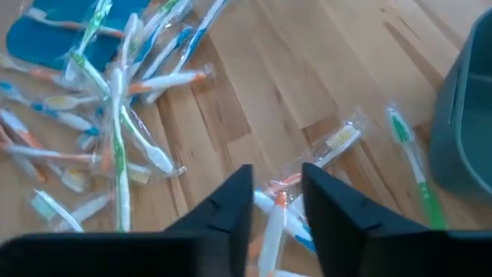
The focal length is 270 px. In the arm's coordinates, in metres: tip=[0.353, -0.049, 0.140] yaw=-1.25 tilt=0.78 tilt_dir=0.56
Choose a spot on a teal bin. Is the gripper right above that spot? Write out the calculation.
Teal bin: at (473, 143)
Spot straight below the gripper: (305, 210)
Error right in the image ≈ 0.149 m
Error up in the image ≈ 0.053 m
Image right, in the arm's axes = (cos(yaw), sin(yaw)) = (cos(-1.25), sin(-1.25)) = (0.315, -0.949)
Image up, in the arm's axes = (-sin(yaw), cos(yaw)) = (0.949, 0.315)
Move = error right × image right + error up × image up = 0.149 × (0.315, -0.949) + 0.053 × (0.949, 0.315) = (0.097, -0.125) m
Target = tip + move = (0.353, -0.049) + (0.097, -0.125) = (0.450, -0.174) m
Length of the move = √(0.097² + (-0.125)²) = 0.158 m
Lined up (within 0.02 m)? 0.158 ≥ 0.02, so no
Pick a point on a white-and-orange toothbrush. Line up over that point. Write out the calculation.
White-and-orange toothbrush: at (22, 163)
Spot straight below the gripper: (305, 210)
Error right in the image ≈ -0.312 m
Error up in the image ≈ 0.054 m
Image right, in the arm's axes = (cos(yaw), sin(yaw)) = (cos(-1.25), sin(-1.25)) = (0.315, -0.949)
Image up, in the arm's axes = (-sin(yaw), cos(yaw)) = (0.949, 0.315)
Move = error right × image right + error up × image up = -0.312 × (0.315, -0.949) + 0.054 × (0.949, 0.315) = (-0.047, 0.313) m
Target = tip + move = (0.353, -0.049) + (-0.047, 0.313) = (0.306, 0.264) m
Length of the move = √((-0.047)² + 0.313²) = 0.317 m
Lined up before the move (within 0.02 m)? 0.317 ≥ 0.02, so no
